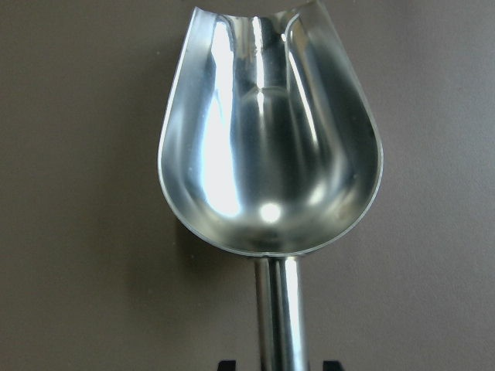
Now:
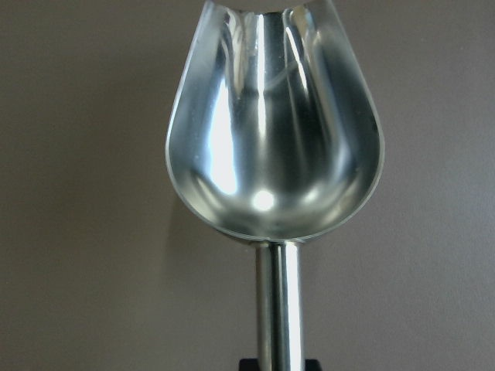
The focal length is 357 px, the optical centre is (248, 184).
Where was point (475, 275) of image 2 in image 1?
[440, 267]
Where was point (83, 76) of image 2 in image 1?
out of view
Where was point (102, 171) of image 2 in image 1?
out of view
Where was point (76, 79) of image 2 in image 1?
out of view
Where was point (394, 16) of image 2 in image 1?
out of view
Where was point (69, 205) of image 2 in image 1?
out of view
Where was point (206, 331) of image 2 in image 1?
out of view
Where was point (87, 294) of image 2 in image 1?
out of view
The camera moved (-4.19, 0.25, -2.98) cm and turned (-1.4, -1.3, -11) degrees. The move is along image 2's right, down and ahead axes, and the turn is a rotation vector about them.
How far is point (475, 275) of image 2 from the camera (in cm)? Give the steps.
Same point in image 1: (440, 267)
Lens distortion: small
With the camera's turn undone = (440, 267) rotated by (1.4, 1.3, 11) degrees = (430, 295)
Parallax in x = 430 - 475 = -45 px
Pixels from centre = 430 - 248 = 182 px
Depth = (focal length · move right - pixels from centre · move ahead) / parallax = (357 · (-4.19) - 182 · (-2.98)) / (-45) = (-1495.83 - (-542.36)) / (-45) = -953.47 / (-45) = 21.2 cm
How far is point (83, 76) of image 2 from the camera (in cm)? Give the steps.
Same point in image 1: out of view, so can't triangulate
Depth by eye ≈ 23.9 cm
